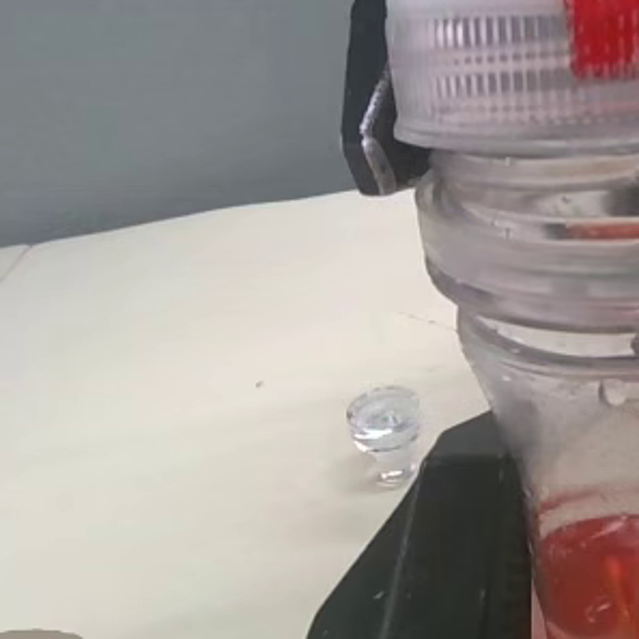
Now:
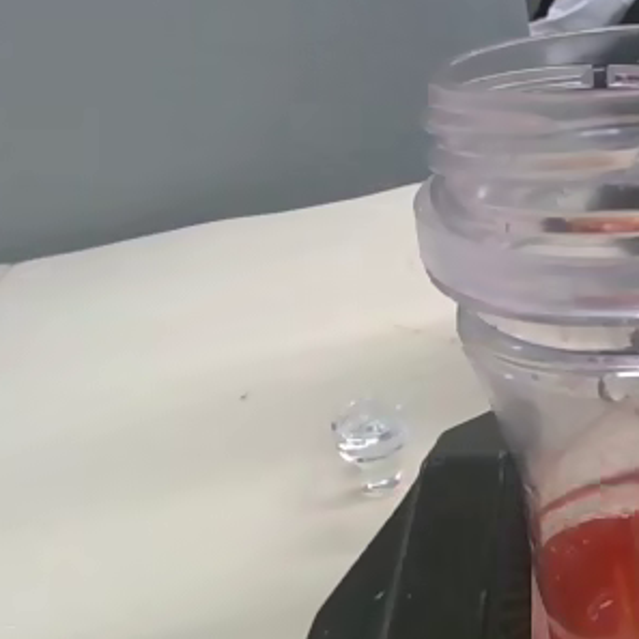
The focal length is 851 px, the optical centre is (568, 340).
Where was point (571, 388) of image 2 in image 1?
moved
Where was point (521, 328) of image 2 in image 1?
moved
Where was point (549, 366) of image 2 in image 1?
moved
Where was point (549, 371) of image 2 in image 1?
moved
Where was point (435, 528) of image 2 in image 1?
on the gripper
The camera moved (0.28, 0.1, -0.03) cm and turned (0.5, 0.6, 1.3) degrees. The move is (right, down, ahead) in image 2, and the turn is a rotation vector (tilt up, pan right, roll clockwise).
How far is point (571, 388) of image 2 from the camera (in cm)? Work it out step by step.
In image 1: it moved, so can't triangulate
Depth ≈ 7.0 cm
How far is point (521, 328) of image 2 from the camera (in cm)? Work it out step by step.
In image 1: it moved, so can't triangulate
Depth ≈ 6.9 cm
